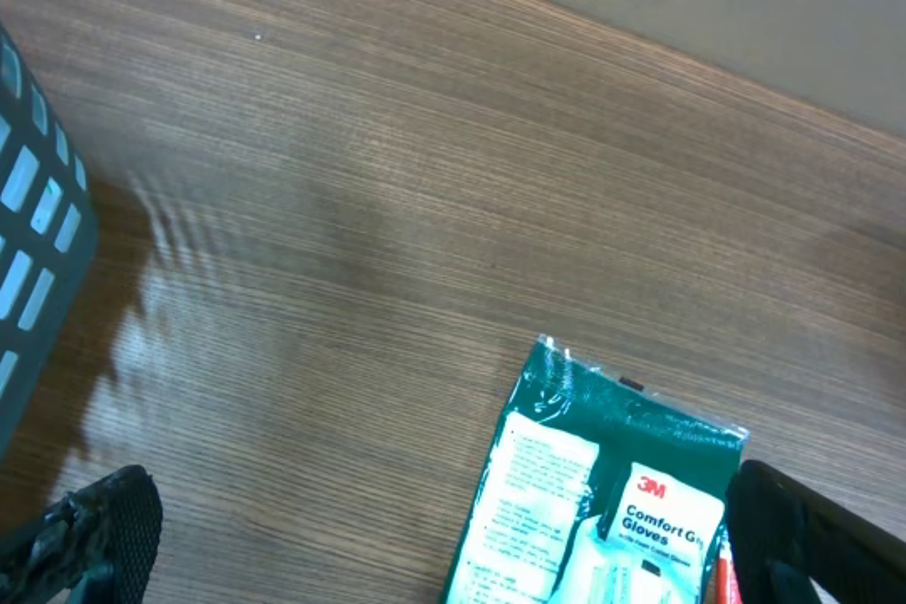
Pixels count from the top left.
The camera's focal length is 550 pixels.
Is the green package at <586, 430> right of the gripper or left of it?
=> Right
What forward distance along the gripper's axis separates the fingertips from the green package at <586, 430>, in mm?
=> 165 millimeters
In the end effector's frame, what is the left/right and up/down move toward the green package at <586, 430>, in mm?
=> Right: 78 millimeters, down: 120 millimeters
